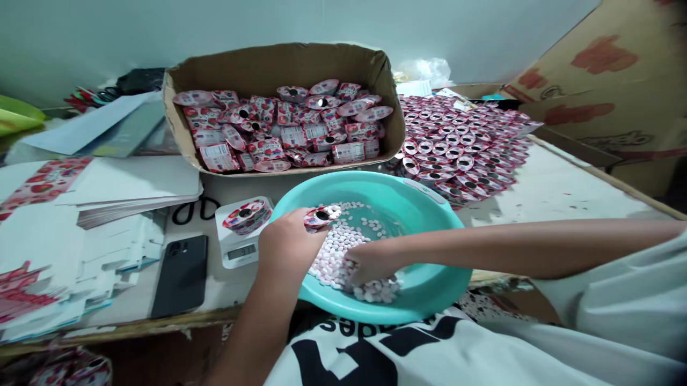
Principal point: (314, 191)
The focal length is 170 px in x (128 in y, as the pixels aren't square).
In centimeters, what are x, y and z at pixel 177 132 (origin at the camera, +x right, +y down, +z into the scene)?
(-29.9, -17.1, 36.8)

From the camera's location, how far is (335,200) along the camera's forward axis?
1.371 feet

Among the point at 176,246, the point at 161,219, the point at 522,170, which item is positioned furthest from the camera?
the point at 522,170

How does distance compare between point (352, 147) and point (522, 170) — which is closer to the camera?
point (352, 147)

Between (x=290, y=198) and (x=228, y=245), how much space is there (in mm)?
182

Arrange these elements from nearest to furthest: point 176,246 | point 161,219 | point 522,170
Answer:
point 176,246 → point 161,219 → point 522,170

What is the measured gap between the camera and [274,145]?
17.08 inches

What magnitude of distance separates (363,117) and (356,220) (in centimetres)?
33.3

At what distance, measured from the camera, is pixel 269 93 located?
1.589 feet

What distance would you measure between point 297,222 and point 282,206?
0.091 meters

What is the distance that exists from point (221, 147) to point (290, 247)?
1.199ft

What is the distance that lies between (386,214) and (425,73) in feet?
3.207

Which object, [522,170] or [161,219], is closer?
[161,219]

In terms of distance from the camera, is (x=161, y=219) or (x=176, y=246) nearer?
(x=176, y=246)

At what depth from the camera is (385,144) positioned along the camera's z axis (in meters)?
0.490

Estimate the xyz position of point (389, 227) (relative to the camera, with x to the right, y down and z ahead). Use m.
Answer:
(0.166, 0.105, 0.376)

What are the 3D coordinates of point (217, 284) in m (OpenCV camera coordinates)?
(-0.185, 0.233, 0.320)

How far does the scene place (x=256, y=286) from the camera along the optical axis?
0.201 m

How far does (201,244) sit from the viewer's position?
36.4 centimetres

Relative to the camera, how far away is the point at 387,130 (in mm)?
463

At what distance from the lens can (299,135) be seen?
467 millimetres

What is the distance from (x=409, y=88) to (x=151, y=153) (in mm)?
1075

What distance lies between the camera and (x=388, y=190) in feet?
1.161
